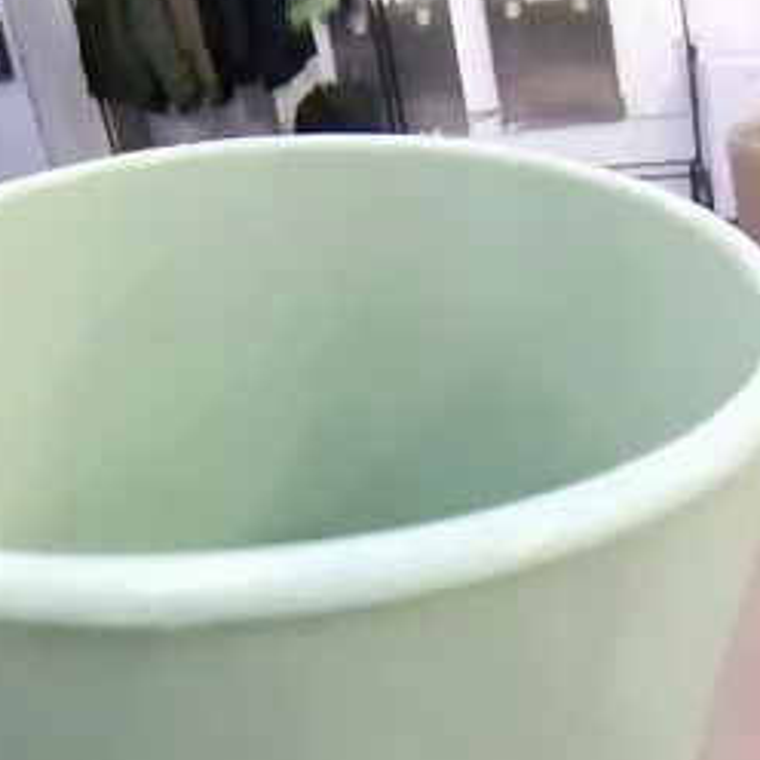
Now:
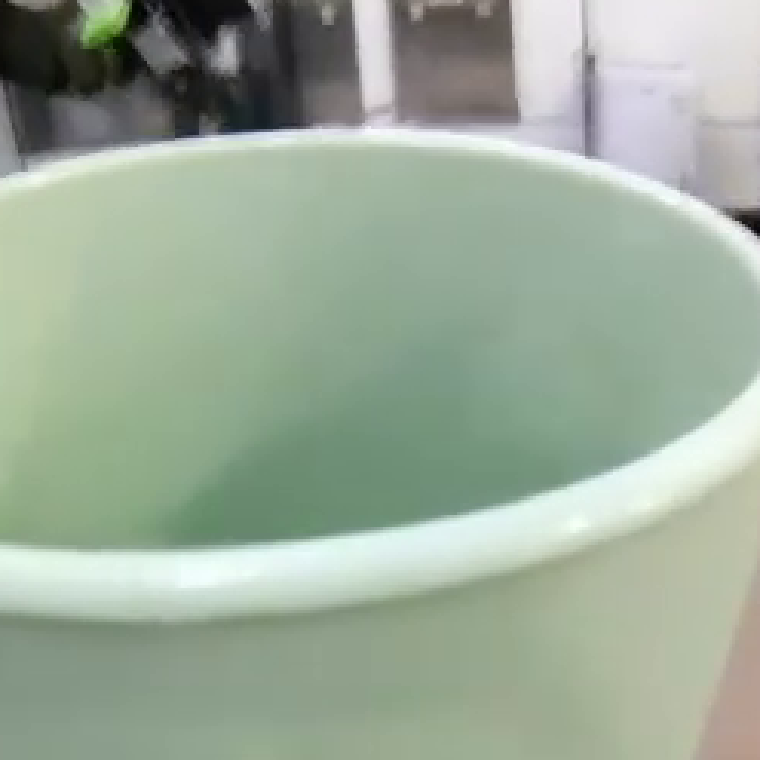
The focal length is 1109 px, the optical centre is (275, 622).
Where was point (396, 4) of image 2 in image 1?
[492, 2]
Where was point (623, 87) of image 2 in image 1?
[727, 74]
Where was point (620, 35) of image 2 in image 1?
[718, 23]
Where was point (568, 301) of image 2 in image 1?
moved
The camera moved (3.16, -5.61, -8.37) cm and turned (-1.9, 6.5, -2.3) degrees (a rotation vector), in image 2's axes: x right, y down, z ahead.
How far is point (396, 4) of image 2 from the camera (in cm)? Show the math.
Match in image 1: (492, 2)
Lens distortion: too large to triangulate
Depth ≈ 339.3 cm
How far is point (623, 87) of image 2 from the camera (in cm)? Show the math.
Match in image 1: (727, 74)
Lens distortion: too large to triangulate
Depth ≈ 328.7 cm
